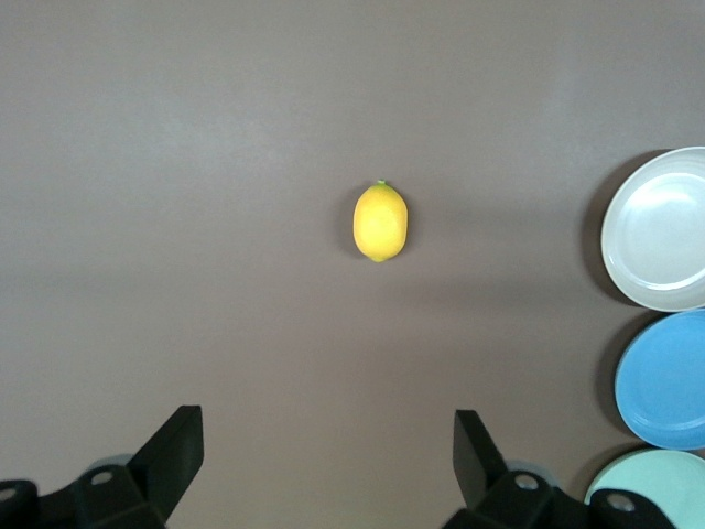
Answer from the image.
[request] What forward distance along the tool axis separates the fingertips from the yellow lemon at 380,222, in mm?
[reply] 316 millimeters
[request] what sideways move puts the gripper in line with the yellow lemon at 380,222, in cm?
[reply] 3.7 centimeters right
